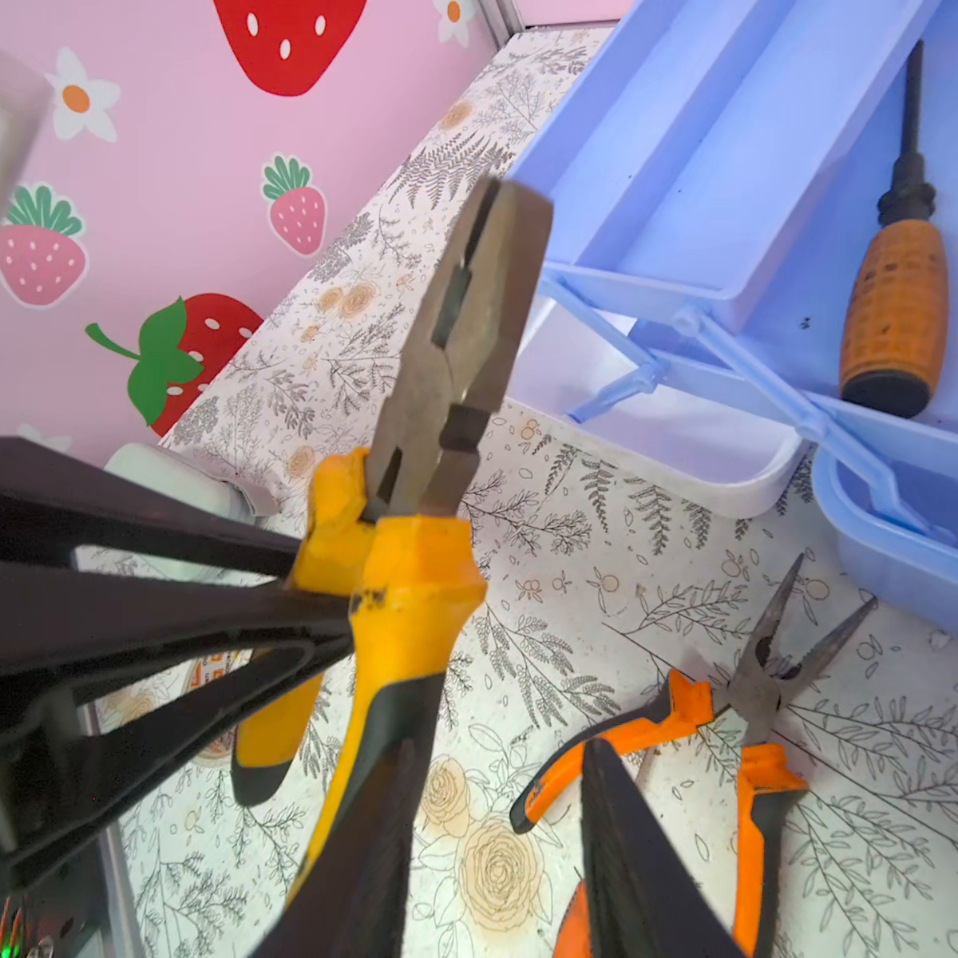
| TCP correction for the screwdriver located at [894, 316] | 12 cm right, 5 cm up |
| tool tip to the screwdriver located at [894, 316] along axis | 10 cm |
